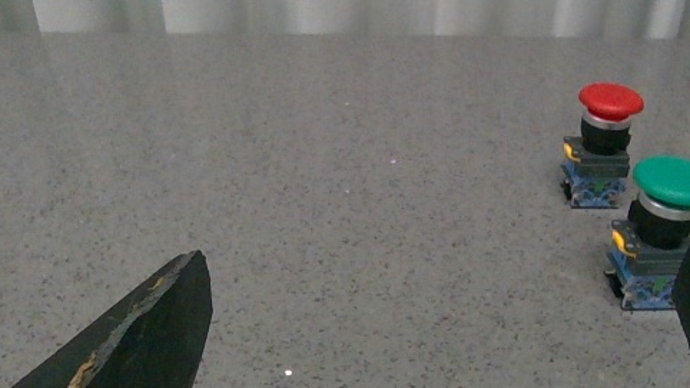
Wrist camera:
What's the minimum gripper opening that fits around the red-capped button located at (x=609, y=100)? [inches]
Probably around 1.4 inches.
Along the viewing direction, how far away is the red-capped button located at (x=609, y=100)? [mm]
Somewhere near 344 millimeters.
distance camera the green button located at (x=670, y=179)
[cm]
Roughly 27.1 centimeters.
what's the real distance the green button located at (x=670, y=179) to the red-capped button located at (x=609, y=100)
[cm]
It's about 8.5 centimeters.
